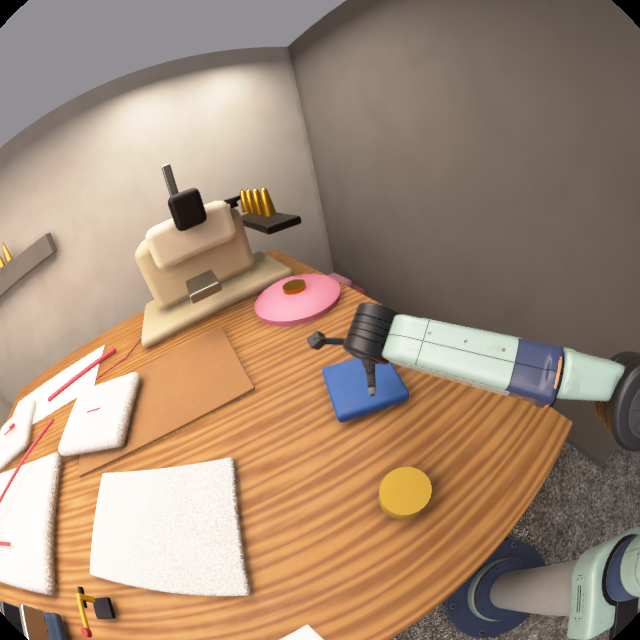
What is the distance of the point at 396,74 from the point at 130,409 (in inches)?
73.99

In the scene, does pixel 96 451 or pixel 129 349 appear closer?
pixel 96 451

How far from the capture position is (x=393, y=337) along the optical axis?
327 mm

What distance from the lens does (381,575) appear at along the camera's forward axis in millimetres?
298

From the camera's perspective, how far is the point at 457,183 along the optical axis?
1001mm

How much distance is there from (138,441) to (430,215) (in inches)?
63.67

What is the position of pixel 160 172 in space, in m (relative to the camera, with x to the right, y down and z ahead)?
(-1.076, -0.995, 1.335)

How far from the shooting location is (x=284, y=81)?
1.421 meters

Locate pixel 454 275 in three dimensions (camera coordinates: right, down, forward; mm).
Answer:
(740, -245, 1293)

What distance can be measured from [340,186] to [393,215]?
21.32 inches

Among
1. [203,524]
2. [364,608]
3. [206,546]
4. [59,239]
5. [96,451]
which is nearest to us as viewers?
[364,608]

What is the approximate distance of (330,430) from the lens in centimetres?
59.3

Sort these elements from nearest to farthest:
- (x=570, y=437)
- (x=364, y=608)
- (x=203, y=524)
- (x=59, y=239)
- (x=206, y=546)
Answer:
1. (x=364, y=608)
2. (x=206, y=546)
3. (x=203, y=524)
4. (x=570, y=437)
5. (x=59, y=239)

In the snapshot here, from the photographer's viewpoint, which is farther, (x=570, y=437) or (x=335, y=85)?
(x=335, y=85)

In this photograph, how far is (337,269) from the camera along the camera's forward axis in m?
2.399

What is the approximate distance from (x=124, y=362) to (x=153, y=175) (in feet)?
4.046

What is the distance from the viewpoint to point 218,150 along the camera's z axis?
4.845 ft

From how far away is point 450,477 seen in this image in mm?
428

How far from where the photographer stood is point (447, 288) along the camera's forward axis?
1.380m

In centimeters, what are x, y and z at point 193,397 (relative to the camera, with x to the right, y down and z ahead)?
(-40.2, 24.6, 73.8)

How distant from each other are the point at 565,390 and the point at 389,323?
240 mm

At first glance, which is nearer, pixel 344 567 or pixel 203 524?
pixel 344 567

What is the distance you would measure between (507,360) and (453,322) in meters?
1.366
